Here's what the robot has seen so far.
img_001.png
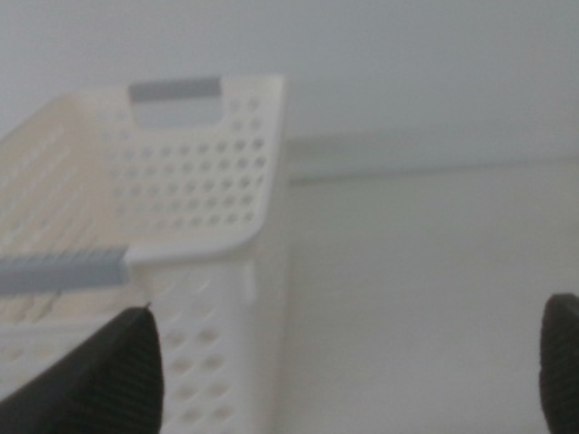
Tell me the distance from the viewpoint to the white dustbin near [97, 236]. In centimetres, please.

51.6

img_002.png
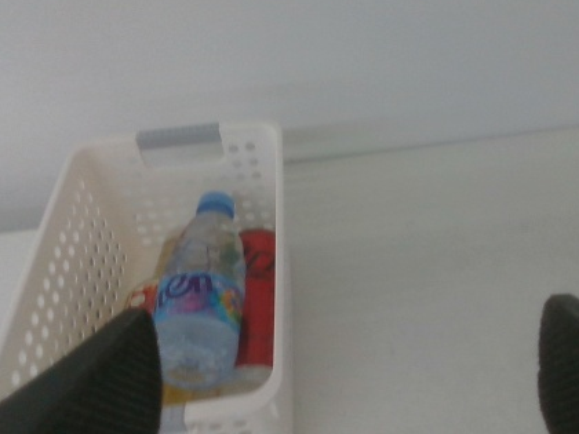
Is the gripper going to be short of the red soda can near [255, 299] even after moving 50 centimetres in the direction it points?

No

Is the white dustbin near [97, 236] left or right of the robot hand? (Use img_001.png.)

left

